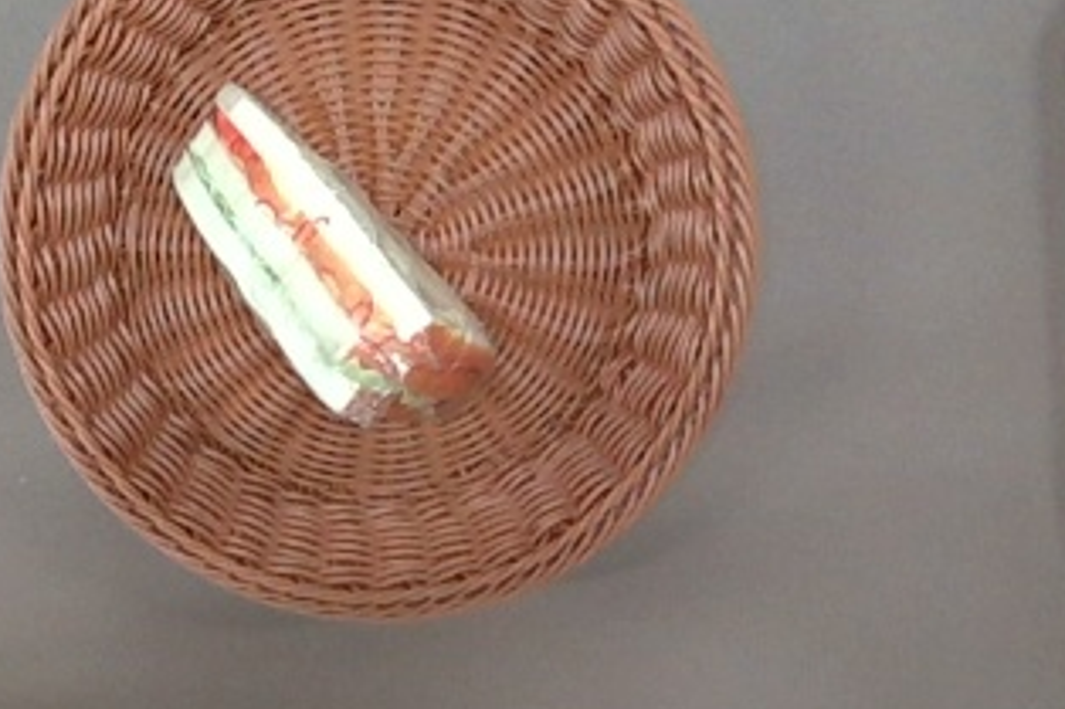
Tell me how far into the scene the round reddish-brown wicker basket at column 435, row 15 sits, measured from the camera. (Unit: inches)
20.4 inches
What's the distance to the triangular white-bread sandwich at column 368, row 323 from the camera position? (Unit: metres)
0.443 metres
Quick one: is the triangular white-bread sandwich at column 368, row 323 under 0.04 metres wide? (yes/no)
no
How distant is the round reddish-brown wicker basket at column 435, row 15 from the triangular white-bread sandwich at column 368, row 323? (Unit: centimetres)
15.5 centimetres
